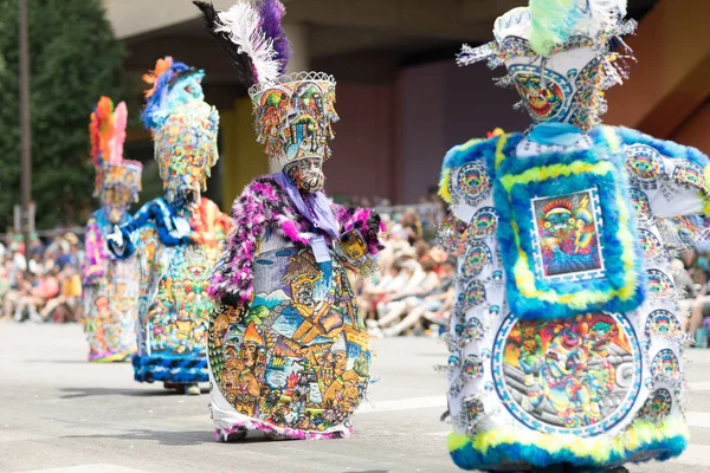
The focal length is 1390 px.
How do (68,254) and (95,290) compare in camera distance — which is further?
(68,254)

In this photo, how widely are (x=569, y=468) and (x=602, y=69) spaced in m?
1.74

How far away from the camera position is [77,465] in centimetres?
787

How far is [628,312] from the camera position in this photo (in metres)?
5.75

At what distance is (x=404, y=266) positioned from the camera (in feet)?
66.0

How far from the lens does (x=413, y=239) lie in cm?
2186

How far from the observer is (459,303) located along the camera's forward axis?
5984mm

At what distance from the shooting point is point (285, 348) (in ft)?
27.6

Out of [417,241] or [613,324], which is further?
[417,241]

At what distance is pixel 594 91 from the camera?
604 cm

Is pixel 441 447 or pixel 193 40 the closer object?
pixel 441 447

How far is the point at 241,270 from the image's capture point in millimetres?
8289

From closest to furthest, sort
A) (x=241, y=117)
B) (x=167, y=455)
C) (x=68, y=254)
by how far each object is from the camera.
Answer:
(x=167, y=455) < (x=68, y=254) < (x=241, y=117)

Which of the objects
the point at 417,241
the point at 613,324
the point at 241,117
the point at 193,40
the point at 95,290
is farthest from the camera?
the point at 241,117

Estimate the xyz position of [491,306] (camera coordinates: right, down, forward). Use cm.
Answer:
(57, 30, 584)

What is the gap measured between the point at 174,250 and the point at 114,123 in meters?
5.69

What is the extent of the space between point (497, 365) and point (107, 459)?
10.5ft

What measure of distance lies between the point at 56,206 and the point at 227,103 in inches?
276

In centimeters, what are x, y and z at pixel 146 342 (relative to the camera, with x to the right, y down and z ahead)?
(-172, 87, 1145)

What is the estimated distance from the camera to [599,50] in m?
6.00

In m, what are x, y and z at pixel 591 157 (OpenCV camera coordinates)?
(1.00, -0.33, 5.89)

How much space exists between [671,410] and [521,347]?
26.7 inches

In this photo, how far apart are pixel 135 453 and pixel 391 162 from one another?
92.7 ft
